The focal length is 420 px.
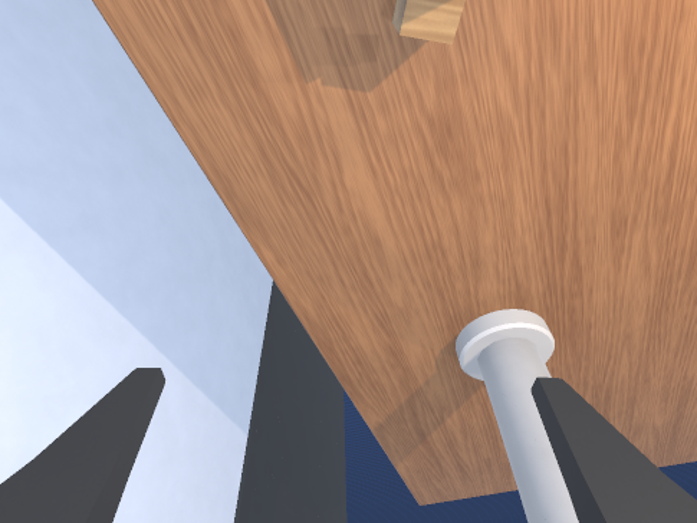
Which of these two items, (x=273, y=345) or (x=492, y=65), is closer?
(x=492, y=65)

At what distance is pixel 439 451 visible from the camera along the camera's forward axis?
1.855ft

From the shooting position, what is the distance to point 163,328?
0.743 metres

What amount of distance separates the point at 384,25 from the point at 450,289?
0.722 feet

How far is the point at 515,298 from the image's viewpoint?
381 mm

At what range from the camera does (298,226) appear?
0.323 meters

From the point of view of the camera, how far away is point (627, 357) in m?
0.442

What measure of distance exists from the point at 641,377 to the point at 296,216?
42.6 cm

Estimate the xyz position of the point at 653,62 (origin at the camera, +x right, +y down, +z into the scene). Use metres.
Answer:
(0.184, -0.121, 0.256)

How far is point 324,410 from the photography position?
5.462ft

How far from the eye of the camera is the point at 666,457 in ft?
1.948

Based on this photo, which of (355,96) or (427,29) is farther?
(355,96)

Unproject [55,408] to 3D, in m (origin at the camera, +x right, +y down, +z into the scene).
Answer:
(-0.364, 0.183, 0.509)

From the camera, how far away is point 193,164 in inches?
40.25

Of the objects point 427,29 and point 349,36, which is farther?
point 349,36

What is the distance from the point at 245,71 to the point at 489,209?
0.198 meters

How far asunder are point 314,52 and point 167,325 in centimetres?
64.6
